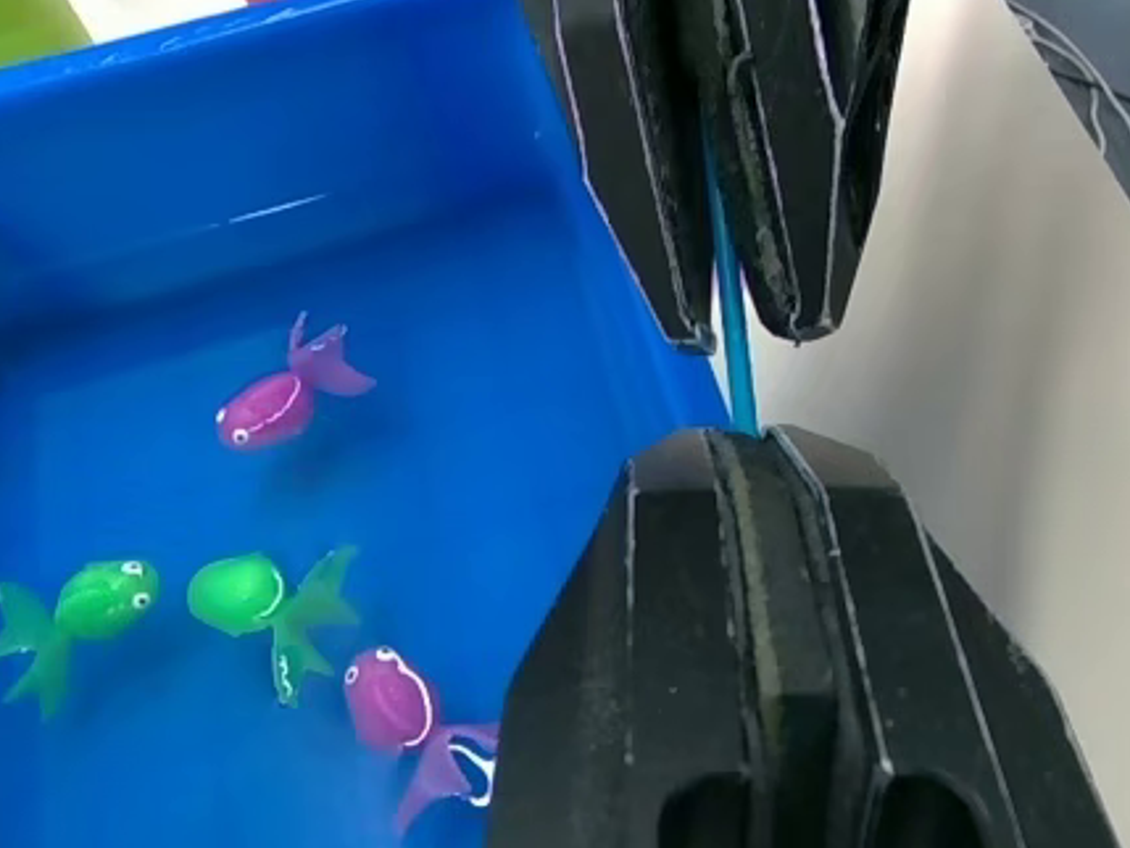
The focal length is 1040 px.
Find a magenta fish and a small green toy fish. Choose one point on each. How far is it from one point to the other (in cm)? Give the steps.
Magenta fish: at (391, 701), depth ≈ 21.2 cm
Small green toy fish: at (238, 596), depth ≈ 22.0 cm
Gap in the image plane ≈ 4.1 cm
Depth gap = 22.0 - 21.2 = 0.8 cm
Straight-line distance = √(gap in the image plane² + depth gap²) = √(4.1² + 0.8²) = 4.2 cm
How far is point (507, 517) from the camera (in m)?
0.233
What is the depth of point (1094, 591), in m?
0.237
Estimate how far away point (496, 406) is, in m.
0.251
